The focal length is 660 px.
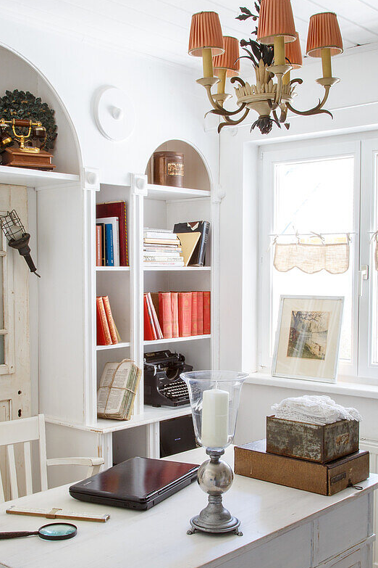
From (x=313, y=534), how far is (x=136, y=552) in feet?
2.05

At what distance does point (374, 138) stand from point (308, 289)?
0.88m

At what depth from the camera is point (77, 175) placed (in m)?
3.20

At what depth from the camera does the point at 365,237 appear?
139 inches

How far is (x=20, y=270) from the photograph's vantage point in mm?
3348

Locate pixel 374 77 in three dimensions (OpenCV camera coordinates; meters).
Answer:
(0.92, -1.02, 3.34)

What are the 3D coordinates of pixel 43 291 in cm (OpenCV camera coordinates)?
(-75, 4, 340)

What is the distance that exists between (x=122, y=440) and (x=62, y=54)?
2000 millimetres

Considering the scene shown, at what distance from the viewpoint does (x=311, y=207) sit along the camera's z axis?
379 cm

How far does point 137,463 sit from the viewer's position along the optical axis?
2.32 m

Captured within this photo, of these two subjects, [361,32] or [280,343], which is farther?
[280,343]

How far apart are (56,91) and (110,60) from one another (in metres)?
0.41

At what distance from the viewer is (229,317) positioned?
12.9ft

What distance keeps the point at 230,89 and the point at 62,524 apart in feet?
9.32

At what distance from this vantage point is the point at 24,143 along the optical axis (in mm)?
3032

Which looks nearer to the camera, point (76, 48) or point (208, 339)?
point (76, 48)

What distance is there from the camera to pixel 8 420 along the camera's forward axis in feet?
10.8

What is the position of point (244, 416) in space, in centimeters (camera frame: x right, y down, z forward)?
(33, 78, 390)

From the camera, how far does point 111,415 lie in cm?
327

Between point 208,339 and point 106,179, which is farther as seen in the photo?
point 208,339

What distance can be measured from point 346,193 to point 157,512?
7.45 ft
